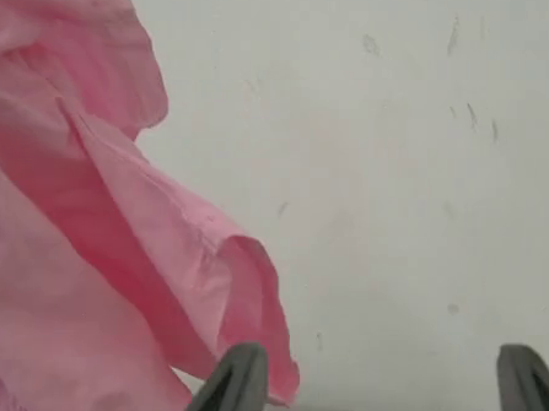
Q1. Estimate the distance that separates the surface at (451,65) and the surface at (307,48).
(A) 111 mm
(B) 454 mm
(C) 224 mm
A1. A

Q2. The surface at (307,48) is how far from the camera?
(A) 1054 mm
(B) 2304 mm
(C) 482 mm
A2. C

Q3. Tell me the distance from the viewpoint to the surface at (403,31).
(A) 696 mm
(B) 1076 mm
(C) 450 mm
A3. C

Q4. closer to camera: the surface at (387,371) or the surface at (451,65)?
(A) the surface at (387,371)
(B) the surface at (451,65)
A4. B

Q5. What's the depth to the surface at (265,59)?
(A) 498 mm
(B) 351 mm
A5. A

